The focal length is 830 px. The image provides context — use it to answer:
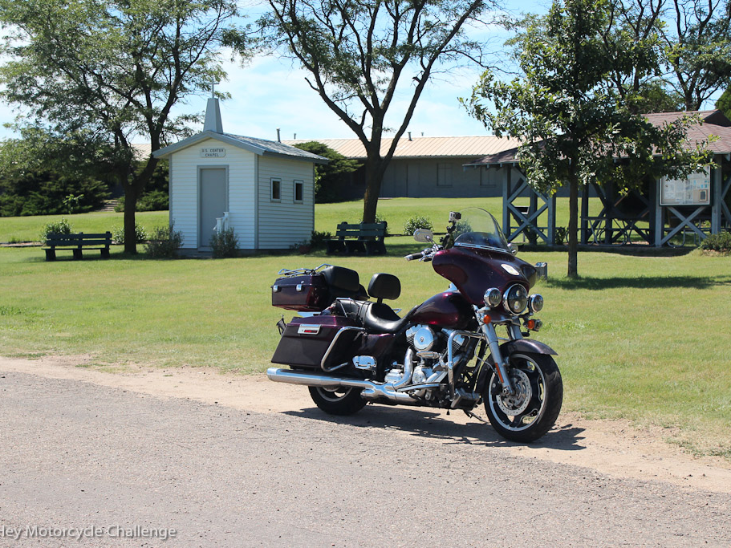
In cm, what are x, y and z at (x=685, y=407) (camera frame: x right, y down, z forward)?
(270, 113, 701)

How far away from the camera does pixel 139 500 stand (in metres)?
4.79

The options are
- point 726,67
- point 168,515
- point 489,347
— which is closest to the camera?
point 168,515

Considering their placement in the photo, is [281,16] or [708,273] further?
[281,16]

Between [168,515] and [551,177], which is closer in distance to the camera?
[168,515]

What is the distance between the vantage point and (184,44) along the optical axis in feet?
103

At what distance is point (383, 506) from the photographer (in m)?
4.71

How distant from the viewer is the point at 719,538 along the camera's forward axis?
4177 mm

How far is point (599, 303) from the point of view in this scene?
13.8m

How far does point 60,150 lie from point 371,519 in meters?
28.1

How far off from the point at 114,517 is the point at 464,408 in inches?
114

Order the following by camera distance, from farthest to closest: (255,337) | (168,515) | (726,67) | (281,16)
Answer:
(726,67) → (281,16) → (255,337) → (168,515)

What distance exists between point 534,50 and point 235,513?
14.9 m

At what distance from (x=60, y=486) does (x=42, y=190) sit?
56296 millimetres

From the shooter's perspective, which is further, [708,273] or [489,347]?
[708,273]

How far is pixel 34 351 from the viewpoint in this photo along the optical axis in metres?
10.8

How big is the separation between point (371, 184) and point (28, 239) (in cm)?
1996

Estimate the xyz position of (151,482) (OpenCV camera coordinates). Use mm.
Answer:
(-1334, 1299, 5136)

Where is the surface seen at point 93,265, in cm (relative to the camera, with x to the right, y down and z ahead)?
(-864, -28, 2619)

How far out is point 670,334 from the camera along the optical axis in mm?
10403

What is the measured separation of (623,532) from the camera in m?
4.28

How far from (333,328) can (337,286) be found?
0.49 m

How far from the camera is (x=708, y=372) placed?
817cm
